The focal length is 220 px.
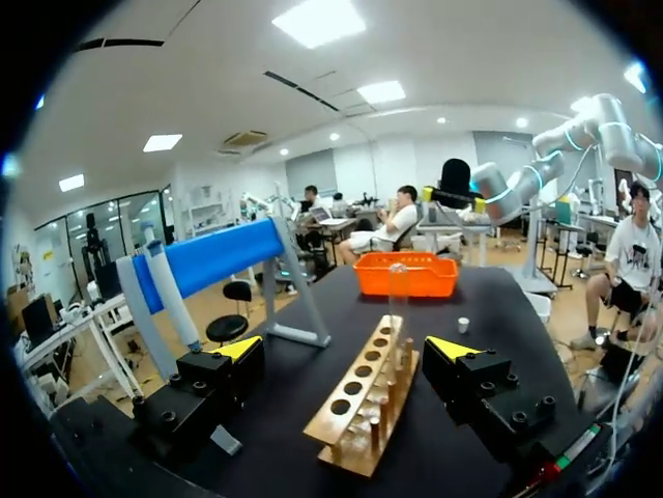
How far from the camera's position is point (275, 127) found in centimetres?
337.4

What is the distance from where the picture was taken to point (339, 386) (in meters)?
0.222

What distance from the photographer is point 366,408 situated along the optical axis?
256 mm

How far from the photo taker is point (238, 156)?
4288 mm

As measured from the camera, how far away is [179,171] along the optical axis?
340.2cm

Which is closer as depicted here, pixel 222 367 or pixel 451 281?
pixel 222 367

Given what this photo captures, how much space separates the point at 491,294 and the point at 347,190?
5516 millimetres

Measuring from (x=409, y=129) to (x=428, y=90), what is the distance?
183.1 centimetres

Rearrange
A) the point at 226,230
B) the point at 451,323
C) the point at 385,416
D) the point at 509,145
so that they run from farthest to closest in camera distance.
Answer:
the point at 509,145 > the point at 451,323 > the point at 226,230 > the point at 385,416

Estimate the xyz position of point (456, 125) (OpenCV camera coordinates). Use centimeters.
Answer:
(247.6, -292.9, 365.7)

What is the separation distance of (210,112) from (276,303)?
8.953 feet

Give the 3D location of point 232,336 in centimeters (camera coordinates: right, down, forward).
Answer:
(-68.6, 48.0, 119.7)

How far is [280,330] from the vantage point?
477 millimetres

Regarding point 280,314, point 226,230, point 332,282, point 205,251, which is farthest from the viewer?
point 332,282

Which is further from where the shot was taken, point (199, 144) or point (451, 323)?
point (199, 144)

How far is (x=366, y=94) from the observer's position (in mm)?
2506

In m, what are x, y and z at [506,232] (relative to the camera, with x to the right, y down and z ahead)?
(3.894, -0.640, 4.161)

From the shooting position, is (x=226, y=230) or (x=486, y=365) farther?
(x=226, y=230)

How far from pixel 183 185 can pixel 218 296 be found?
2.683 meters

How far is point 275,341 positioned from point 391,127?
4.842 meters

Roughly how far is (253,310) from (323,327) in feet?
6.995

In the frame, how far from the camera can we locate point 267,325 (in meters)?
0.488

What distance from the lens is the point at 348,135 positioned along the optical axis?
4450mm
